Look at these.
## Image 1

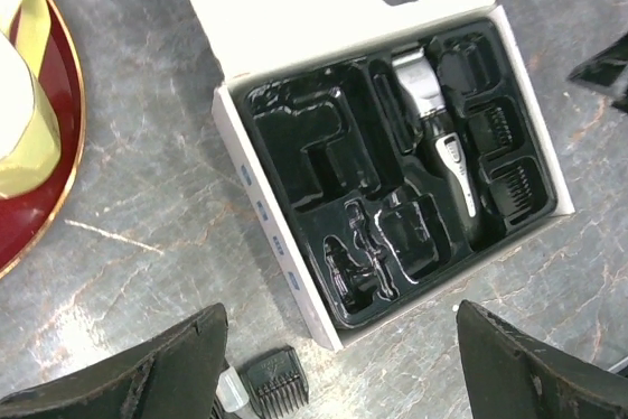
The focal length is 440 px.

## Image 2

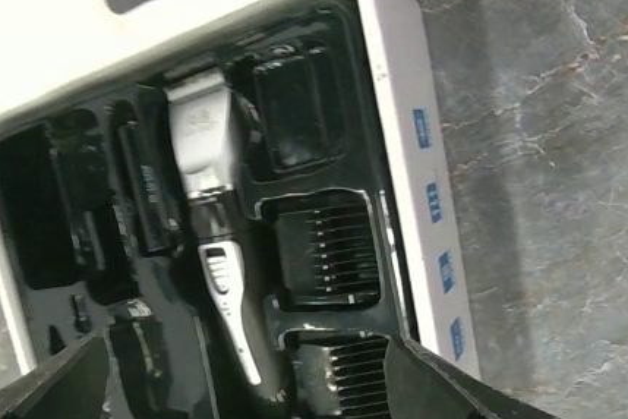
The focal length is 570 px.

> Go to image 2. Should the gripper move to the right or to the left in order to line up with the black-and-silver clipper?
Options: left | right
left
